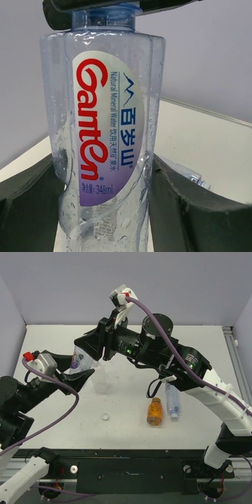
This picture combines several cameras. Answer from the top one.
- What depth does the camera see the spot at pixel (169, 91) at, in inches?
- 39.9 in
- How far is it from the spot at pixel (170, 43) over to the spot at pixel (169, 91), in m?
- 0.206 m
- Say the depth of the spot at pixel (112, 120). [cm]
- 8.4 cm
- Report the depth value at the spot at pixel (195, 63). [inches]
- 34.2 in
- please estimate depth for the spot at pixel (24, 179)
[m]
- 0.090 m
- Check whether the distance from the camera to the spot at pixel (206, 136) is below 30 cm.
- no
